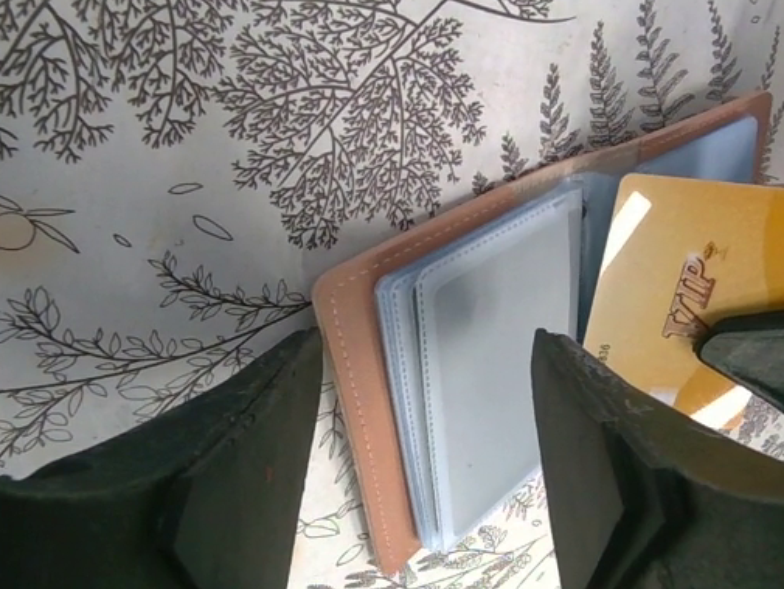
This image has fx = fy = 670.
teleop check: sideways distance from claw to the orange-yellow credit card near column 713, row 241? right 7.5cm
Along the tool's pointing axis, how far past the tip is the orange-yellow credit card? approx. 3.6cm
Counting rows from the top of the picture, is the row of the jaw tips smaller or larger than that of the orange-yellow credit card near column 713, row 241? larger
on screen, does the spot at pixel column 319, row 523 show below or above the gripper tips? below
